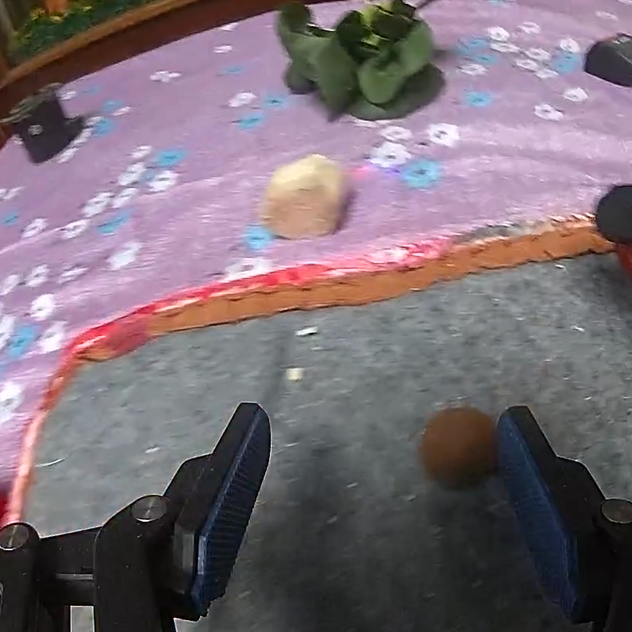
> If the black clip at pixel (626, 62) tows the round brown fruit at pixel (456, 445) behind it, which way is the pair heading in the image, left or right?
right
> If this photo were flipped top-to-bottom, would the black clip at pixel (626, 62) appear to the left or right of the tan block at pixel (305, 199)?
right
